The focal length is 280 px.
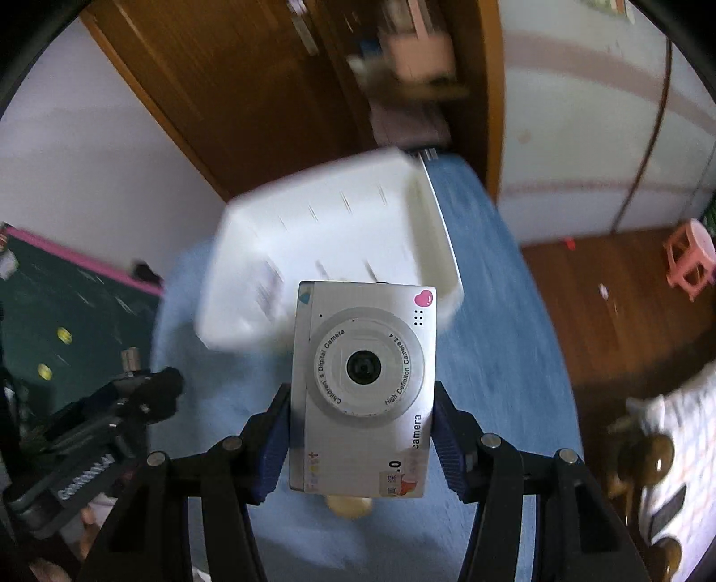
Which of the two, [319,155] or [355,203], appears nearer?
[355,203]

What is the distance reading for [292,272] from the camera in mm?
401

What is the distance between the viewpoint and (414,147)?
830 mm

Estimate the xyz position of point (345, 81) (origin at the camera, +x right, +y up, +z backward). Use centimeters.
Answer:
(-6.9, 97.3, -83.8)

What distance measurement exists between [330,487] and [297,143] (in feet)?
4.584

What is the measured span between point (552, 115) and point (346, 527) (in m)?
0.973

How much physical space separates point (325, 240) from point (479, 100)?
1.837ft

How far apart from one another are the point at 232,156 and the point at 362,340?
1458mm

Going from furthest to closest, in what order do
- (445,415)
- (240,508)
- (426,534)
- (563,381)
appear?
(563,381) → (426,534) → (445,415) → (240,508)

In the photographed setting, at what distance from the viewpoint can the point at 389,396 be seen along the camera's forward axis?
0.094 m

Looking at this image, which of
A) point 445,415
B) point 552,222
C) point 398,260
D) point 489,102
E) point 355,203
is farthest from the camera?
point 552,222

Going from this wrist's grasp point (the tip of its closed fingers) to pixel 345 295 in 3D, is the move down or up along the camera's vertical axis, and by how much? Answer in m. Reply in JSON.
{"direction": "up", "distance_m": 0.044}

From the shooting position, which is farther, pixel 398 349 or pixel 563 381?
pixel 563 381

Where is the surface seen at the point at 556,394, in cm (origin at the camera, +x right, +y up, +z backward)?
(21.1, -8.4, -23.8)

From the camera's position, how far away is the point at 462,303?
0.312 meters

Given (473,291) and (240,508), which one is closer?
(240,508)

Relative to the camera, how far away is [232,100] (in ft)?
2.748

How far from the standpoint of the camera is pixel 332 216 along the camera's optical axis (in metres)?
0.423

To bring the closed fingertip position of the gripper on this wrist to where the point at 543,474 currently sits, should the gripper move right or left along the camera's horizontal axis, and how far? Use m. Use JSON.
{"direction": "right", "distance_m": 0.053}

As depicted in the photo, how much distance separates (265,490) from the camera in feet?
0.212

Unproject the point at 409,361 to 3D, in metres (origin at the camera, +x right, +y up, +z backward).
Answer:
(0.016, -0.016, -0.096)

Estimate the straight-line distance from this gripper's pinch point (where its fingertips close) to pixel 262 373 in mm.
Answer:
257

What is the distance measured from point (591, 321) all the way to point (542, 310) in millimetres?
873

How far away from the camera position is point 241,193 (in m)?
1.338

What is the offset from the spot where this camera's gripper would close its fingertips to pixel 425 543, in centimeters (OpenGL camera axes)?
(6.6, -20.4, -8.5)

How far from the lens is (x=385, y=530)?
0.759 feet

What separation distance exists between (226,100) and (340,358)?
4.425ft
